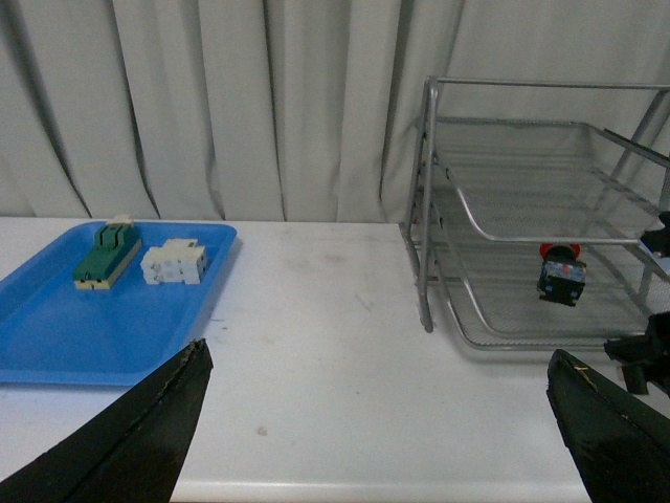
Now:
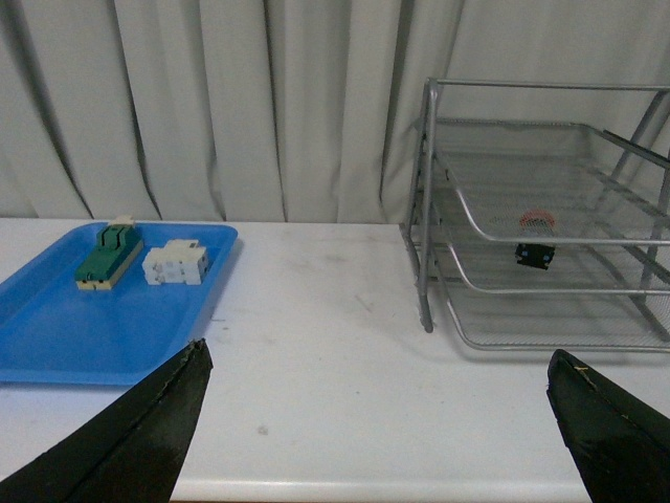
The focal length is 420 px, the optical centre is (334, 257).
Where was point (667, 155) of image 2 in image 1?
[668, 154]
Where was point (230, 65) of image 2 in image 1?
[229, 64]
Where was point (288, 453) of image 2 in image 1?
[287, 453]
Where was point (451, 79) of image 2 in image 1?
[452, 77]
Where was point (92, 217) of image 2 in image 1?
[90, 216]
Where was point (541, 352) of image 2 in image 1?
[542, 352]
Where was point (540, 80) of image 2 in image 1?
[541, 78]
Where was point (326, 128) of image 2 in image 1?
[325, 127]
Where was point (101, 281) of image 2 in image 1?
[99, 280]
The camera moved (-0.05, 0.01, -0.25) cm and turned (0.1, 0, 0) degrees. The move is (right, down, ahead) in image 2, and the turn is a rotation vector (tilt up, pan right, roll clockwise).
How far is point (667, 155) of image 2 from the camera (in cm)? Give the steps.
Same point in image 1: (668, 154)
Lens distortion: small
Corrected for the turn = (668, 154) rotated by (-0.1, 0, 0) degrees = (668, 155)
Parallax in x = 668 - 667 = 1 px, too small to triangulate
Depth: about 62.2 cm
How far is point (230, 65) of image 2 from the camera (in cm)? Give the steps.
Same point in image 1: (229, 64)
Lens distortion: small
Corrected for the turn = (229, 64) rotated by (-0.1, 0, 0) degrees = (229, 65)
Parallax in x = 229 - 230 = -1 px, too small to triangulate
Depth: about 59.1 cm
